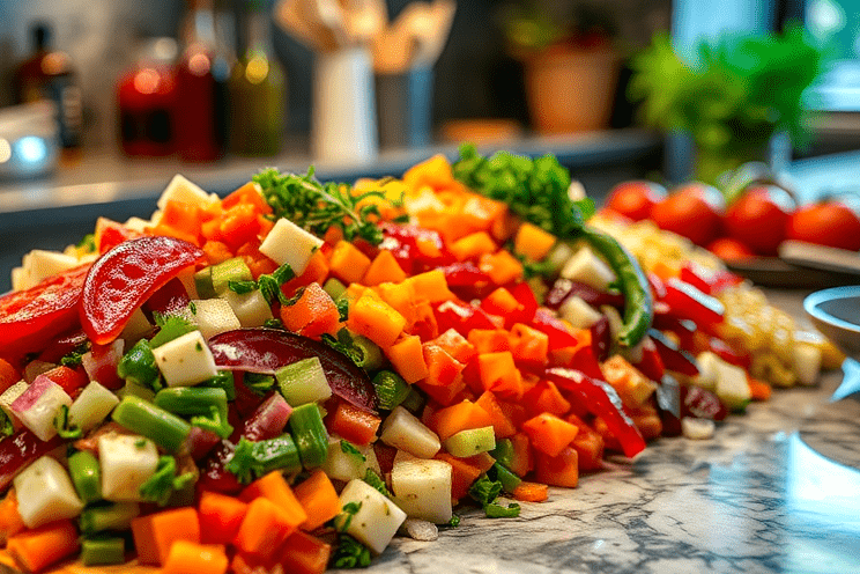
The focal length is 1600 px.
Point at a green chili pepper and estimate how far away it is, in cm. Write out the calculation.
Position in the image: (627, 287)
Edge pixels: (606, 233), (644, 336)
Size in pixels = √((644 - 606)² + (336 - 233)²) = 110 px
Real size ≈ 5.7 cm
Distance = focal length × real size / size in pixels = 1600 × 5.7 / 110 = 82.9 cm
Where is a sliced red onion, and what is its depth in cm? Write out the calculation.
Position in the image: (291, 352)
Edge pixels: (212, 338), (375, 388)
Size in pixels = √((375 - 212)² + (388 - 338)²) = 170 px
Real size ≈ 7.5 cm
Distance = focal length × real size / size in pixels = 1600 × 7.5 / 170 = 70.6 cm
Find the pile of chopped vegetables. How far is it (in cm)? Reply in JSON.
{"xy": [302, 375], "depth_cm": 68.8}
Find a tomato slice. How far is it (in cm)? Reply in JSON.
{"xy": [20, 318], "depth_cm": 69.9}
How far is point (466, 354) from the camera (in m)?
0.737
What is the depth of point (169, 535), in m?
0.633
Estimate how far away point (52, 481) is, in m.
0.644
